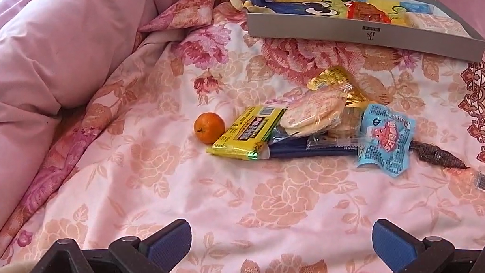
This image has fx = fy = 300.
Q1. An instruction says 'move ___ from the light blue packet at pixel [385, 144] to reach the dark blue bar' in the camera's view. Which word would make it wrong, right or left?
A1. right

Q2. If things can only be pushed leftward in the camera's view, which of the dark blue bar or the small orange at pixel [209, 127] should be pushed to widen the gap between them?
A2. the small orange

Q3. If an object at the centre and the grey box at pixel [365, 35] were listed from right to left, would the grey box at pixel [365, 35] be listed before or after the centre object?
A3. before

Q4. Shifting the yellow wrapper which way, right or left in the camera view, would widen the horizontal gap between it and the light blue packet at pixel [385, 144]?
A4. left

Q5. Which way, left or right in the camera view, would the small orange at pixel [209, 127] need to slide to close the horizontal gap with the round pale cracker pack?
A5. right

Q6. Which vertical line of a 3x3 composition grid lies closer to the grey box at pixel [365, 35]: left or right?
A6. right

